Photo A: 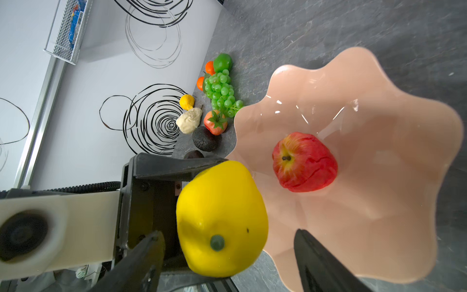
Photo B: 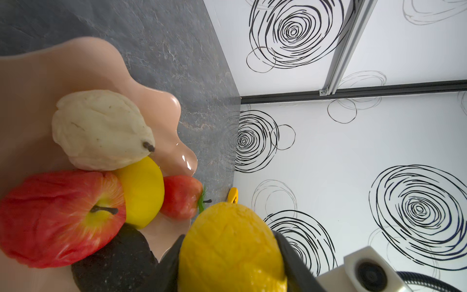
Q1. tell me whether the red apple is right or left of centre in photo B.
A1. left

